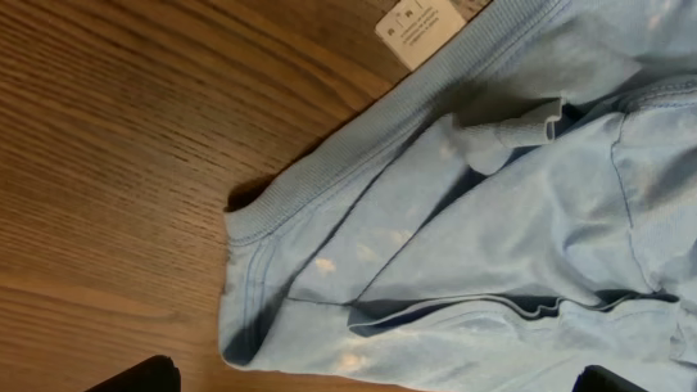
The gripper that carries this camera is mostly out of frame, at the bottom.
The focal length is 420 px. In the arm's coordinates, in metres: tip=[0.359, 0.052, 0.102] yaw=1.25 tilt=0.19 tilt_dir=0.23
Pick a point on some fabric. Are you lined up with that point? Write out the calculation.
Fabric: at (524, 231)
Where the gripper would land: (352, 164)
Error right in the picture ≈ 0.086 m
Error up in the picture ≈ -0.040 m
Picture right, in the arm's axes = (cos(yaw), sin(yaw)) = (cos(1.25), sin(1.25)) = (0.315, 0.949)
Picture up, in the arm's axes = (-sin(yaw), cos(yaw)) = (-0.949, 0.315)
Move = error right × picture right + error up × picture up = 0.086 × (0.315, 0.949) + (-0.040) × (-0.949, 0.315) = (0.065, 0.069) m
Target = tip + move = (0.359, 0.052) + (0.065, 0.069) = (0.424, 0.121) m
Distance to move = √(0.065² + 0.069²) = 0.095 m
Lined up (within 0.02 m)? 0.095 ≥ 0.02, so no
